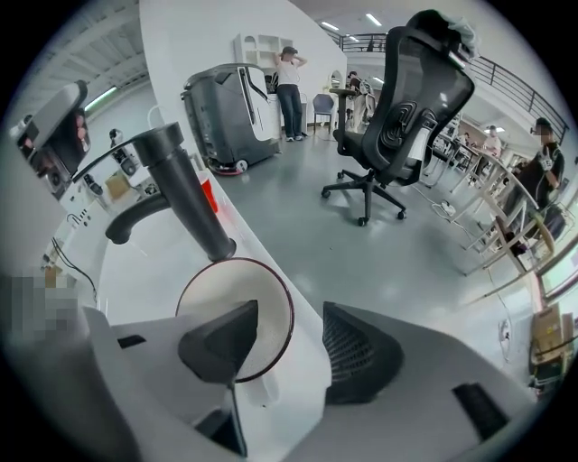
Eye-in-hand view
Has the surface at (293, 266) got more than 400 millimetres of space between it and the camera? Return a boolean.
True
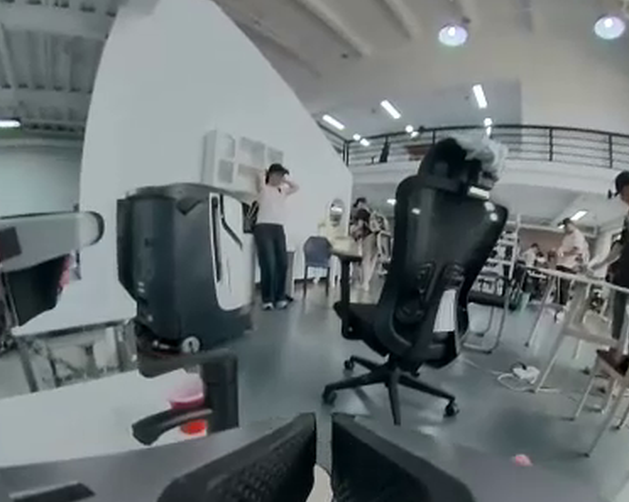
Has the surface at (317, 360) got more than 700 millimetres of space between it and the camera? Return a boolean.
True
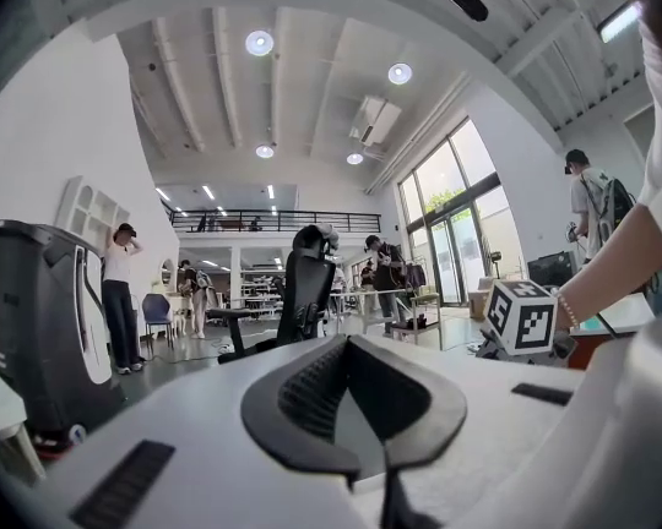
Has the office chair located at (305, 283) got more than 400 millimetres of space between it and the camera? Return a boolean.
True
